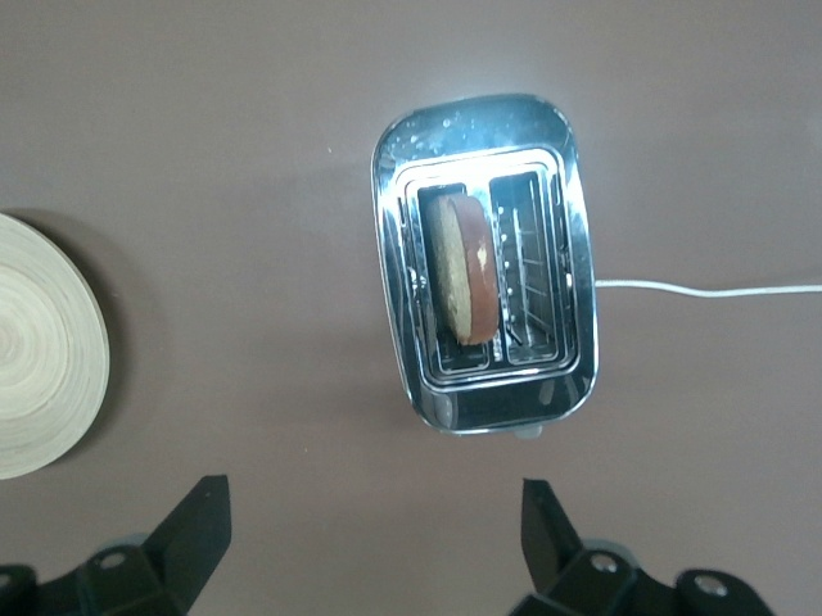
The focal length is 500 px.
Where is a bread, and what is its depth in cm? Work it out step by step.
Pixel: (455, 217)
Edge pixels: (453, 193), (477, 343)
Size in the image = sqrt((477 - 453)**2 + (343 - 193)**2) = 152 px
Actual size ~ 10.0 cm
Depth = focal length * actual size / size in the image = 500 * 10.0 / 152 = 32.9 cm
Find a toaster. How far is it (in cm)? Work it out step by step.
Pixel: (501, 150)
Edge pixels: (466, 100), (507, 430)
Size in the image = sqrt((507 - 466)**2 + (430 - 100)**2) = 333 px
Actual size ~ 24.6 cm
Depth = focal length * actual size / size in the image = 500 * 24.6 / 333 = 36.9 cm
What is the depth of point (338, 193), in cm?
54.0
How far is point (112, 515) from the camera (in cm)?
59.8
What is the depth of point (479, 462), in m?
0.581
